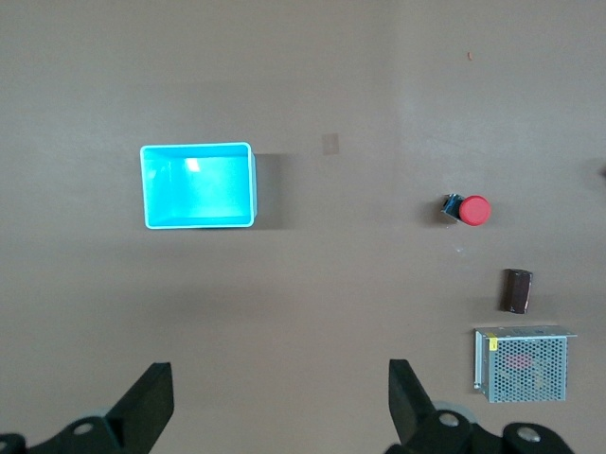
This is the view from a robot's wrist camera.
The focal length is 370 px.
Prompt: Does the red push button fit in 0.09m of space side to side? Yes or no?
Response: Yes.

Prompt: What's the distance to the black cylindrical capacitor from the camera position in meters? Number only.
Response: 0.529

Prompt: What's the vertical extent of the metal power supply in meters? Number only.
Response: 0.036

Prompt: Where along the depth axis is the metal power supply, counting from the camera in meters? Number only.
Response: 0.524

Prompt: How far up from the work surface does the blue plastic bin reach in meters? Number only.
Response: 0.062

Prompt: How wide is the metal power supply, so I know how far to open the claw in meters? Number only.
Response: 0.124

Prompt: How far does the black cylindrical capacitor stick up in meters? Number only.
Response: 0.020

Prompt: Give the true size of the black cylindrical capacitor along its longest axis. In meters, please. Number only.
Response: 0.062

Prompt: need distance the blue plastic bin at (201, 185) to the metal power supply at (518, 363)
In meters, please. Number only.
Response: 0.529

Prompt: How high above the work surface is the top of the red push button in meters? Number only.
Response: 0.077

